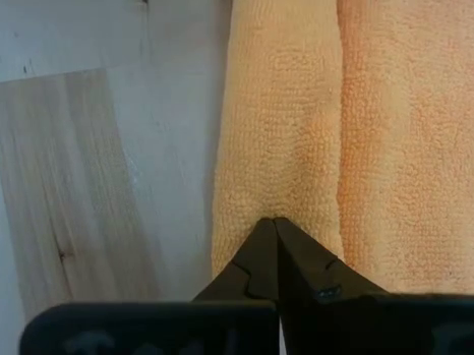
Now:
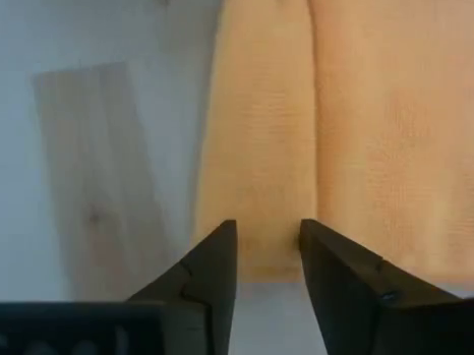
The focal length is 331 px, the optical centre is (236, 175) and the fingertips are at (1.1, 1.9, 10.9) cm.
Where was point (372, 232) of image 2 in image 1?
[403, 251]
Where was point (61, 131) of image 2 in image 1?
[22, 151]
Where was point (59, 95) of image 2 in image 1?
[20, 107]
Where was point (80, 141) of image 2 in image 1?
[46, 162]
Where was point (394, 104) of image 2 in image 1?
[420, 113]
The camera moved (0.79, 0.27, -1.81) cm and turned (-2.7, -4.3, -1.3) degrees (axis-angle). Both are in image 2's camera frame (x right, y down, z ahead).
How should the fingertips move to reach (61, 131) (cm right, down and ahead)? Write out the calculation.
In image 1: (22, 151)
Lens distortion: small
Corrected for the turn = (22, 151) rotated by (2.7, 4.3, 1.3) degrees = (55, 132)
Shift in x = 55 - 61 = -6 px, too small to triangulate
Depth by eye: about 12.8 cm
Right of the camera = (x - centre x) * depth / focal length = (61 - 236) * 12.8 / 331 = -6.8 cm
Down from the camera = (y - centre y) * depth / focal length = (131 - 175) * 12.8 / 331 = -1.7 cm
From the fingertips = (right, down, depth) - fingertips = (-6.8, -1.7, 12.8) - (1.1, 1.9, 10.9) = (-7.9, -3.6, 1.9) cm
If I closed now, would that point be between the fingertips? no
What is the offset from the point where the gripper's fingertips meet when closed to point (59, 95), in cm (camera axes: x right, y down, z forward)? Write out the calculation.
In image 1: (20, 107)
Lens distortion: small
Corrected for the turn = (20, 107) rotated by (2.7, 4.3, 1.3) degrees = (53, 89)
Shift in x = 53 - 59 = -6 px, too small to triangulate
Depth by eye: about 12.8 cm
Right of the camera = (x - centre x) * depth / focal length = (59 - 236) * 12.8 / 331 = -6.8 cm
Down from the camera = (y - centre y) * depth / focal length = (95 - 175) * 12.8 / 331 = -3.1 cm
From the fingertips = (right, down, depth) - fingertips = (-6.8, -3.1, 12.8) - (1.1, 1.9, 10.9) = (-7.9, -5.0, 1.9) cm
If I closed now, would that point be between the fingertips? no
